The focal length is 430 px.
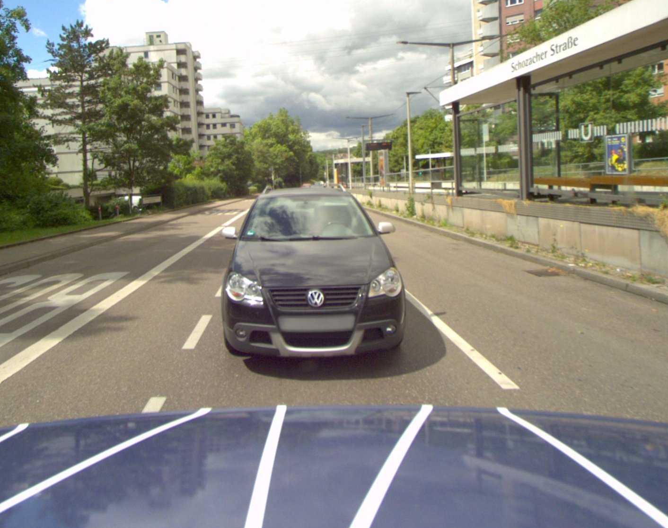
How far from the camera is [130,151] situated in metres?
21.7

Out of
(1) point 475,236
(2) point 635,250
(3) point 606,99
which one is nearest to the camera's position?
(2) point 635,250

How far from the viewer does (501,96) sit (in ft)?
35.2

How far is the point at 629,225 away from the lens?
660 centimetres

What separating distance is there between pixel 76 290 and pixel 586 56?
9145 mm

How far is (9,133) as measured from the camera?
18.4 m

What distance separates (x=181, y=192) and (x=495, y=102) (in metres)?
22.4

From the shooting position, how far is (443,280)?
7469mm

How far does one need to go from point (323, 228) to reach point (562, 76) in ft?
20.5

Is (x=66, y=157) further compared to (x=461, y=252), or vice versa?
(x=66, y=157)

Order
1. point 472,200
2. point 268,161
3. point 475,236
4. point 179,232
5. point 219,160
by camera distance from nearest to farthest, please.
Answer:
point 475,236 → point 472,200 → point 179,232 → point 219,160 → point 268,161

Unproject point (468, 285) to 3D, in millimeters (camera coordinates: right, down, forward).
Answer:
(2008, 271, 7135)

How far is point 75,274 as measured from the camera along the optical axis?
8.24 m

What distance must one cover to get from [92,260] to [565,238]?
10045 millimetres

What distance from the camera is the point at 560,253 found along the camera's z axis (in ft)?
27.2

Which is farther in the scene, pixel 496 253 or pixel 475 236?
pixel 475 236

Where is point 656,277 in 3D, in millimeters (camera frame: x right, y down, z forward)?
(4195, 99, 6399)

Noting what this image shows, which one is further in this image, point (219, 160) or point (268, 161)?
point (268, 161)

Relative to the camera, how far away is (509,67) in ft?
29.1

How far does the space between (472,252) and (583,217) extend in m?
2.80

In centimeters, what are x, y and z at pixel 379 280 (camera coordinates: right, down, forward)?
(36, 11, 381)

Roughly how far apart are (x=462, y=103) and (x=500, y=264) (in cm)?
514

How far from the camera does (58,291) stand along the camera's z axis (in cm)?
698
